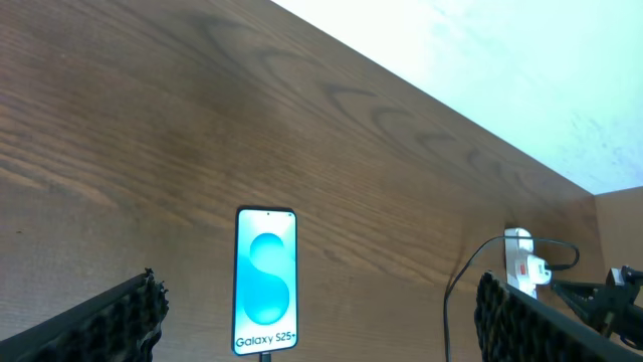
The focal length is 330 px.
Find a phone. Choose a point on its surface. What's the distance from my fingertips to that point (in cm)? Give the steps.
Where the fingertips would meet: at (320, 296), depth ≈ 9.5 cm
Phone: at (264, 303), depth ≈ 36.7 cm
Ahead = object depth - fingertip depth = 36.7 - 9.5 = 27.2 cm
Right of the fingertips ≈ -6.6 cm
Down from the fingertips ≈ 10.3 cm
Straight-line distance = sqrt(ahead^2 + right^2 + down^2) = sqrt(27.2^2 + (-6.6)^2 + 10.3^2) = 29.8 cm
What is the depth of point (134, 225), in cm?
32.5
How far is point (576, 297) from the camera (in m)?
0.566
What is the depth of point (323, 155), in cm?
46.7
